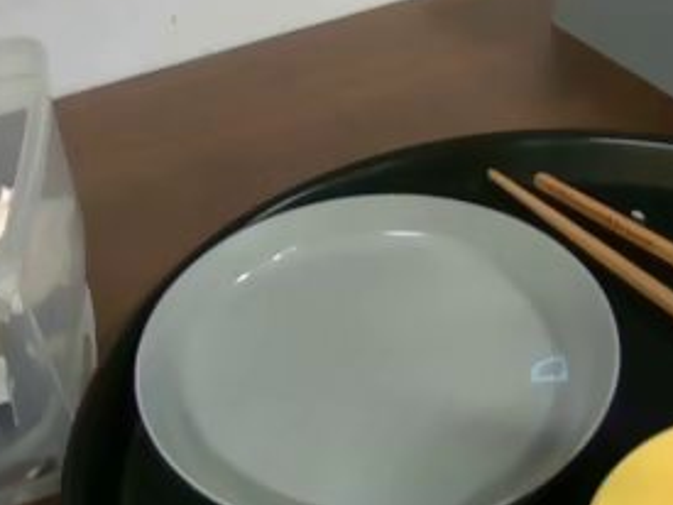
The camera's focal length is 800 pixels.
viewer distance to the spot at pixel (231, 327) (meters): 0.35
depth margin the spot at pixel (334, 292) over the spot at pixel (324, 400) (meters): 0.05
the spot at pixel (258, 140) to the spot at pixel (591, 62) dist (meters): 0.22
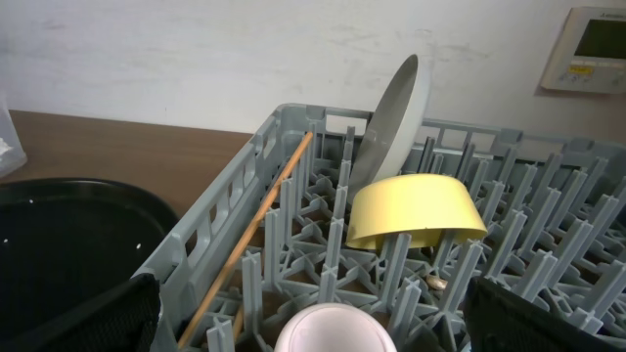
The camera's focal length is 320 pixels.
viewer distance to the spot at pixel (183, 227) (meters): 0.22
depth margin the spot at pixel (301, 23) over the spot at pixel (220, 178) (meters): 0.25
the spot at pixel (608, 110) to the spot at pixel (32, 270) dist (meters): 0.85
